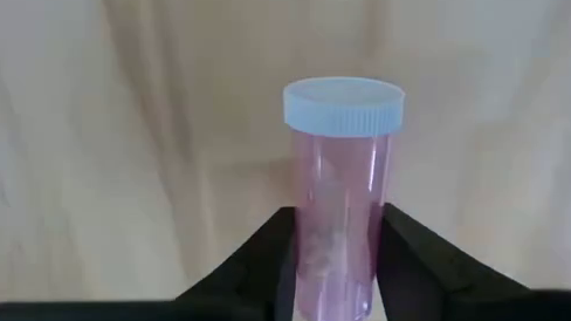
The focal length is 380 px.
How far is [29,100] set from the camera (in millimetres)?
99

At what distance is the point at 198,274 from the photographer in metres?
0.134

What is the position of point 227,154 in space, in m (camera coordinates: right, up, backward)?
(-0.017, 0.002, -0.115)

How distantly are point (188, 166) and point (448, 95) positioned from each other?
84 millimetres

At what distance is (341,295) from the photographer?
3.84 inches

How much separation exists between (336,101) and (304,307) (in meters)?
0.057

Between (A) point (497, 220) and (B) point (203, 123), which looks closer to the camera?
(B) point (203, 123)

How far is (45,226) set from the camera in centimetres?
11.6

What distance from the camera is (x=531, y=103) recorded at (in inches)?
4.92

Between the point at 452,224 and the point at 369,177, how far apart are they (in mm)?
72

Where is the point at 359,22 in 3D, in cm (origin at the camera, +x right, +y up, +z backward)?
(2.1, 3.8, -10.4)

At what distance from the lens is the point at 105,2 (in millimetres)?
92

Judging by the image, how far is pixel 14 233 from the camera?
0.115 m

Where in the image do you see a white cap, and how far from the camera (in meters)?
[344, 109], 0.079 meters

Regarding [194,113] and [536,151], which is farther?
[536,151]

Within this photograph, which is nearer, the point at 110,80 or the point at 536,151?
the point at 110,80

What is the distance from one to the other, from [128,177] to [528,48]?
13.0cm

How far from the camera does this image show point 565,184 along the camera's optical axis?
144 mm
